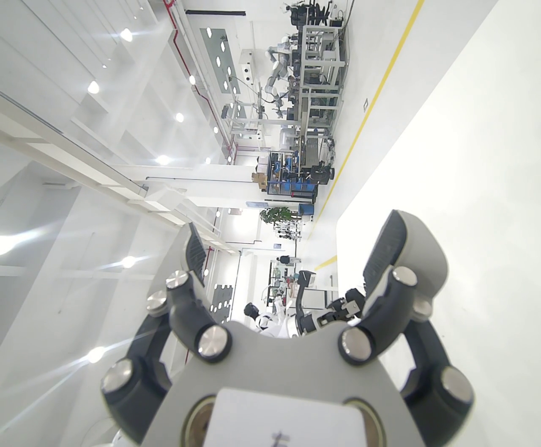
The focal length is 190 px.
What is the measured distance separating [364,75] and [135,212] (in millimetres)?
5074

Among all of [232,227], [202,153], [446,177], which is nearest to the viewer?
[446,177]

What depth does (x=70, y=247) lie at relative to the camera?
3123 millimetres

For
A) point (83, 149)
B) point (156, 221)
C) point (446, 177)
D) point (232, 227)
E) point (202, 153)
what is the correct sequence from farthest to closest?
point (232, 227)
point (202, 153)
point (156, 221)
point (83, 149)
point (446, 177)

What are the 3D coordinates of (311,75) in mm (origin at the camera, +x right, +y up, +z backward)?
(476, 2557, -3595)

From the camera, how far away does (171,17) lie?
3888 millimetres

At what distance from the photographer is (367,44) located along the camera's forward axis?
2.50 metres

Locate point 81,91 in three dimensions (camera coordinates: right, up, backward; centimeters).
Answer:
(-311.4, 177.8, -285.2)

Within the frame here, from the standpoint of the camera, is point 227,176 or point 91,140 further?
point 227,176

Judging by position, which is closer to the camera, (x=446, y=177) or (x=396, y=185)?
(x=446, y=177)

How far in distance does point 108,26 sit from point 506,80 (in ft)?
16.66

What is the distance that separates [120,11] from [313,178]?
14.722 feet

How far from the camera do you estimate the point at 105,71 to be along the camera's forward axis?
3.16m

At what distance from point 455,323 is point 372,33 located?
3.29 metres

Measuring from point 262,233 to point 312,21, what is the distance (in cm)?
592.8

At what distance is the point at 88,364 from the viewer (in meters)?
3.44

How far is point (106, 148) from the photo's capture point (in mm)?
3294

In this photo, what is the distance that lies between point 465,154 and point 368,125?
246.2cm

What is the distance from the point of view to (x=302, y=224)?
6.83 m

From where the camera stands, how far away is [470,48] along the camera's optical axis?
25.0 cm

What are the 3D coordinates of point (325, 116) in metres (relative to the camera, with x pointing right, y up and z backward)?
(0.856, 2.065, -4.184)

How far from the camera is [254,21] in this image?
13.684 feet
